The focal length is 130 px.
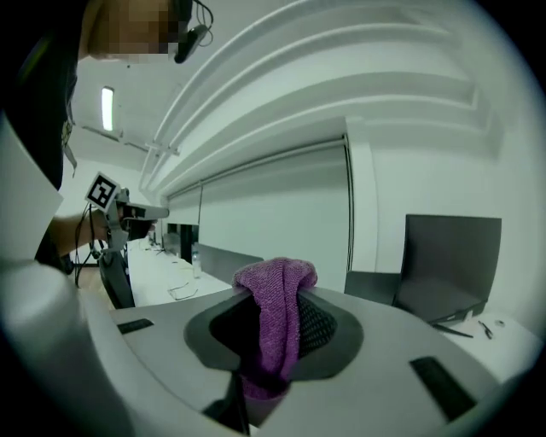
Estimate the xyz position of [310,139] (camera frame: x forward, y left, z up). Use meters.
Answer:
(0.820, -0.250, 0.560)

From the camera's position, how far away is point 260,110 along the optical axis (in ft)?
2.595

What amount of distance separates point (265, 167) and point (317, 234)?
71.0 cm

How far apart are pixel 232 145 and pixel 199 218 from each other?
3.585 feet

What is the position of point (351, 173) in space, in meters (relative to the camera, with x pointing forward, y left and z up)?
(0.731, -0.479, 0.283)

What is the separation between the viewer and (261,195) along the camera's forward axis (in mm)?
1081

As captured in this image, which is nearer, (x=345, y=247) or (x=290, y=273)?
(x=290, y=273)

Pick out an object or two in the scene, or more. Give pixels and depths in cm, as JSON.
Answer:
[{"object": "cloth", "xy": [275, 322], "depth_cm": 7.5}]

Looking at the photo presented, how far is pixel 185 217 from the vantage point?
186.0 centimetres

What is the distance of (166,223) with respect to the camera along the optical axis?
2.460 m

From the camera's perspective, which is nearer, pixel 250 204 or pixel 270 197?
pixel 270 197

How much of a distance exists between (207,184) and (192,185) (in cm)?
42.9

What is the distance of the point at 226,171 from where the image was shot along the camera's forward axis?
132.3 cm

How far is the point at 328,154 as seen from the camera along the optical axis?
0.816 meters

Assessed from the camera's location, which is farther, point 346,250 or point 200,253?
point 200,253

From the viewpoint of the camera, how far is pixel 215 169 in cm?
131.7

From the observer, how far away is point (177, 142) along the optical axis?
41.12 inches

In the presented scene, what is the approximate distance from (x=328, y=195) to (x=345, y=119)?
1.550 ft
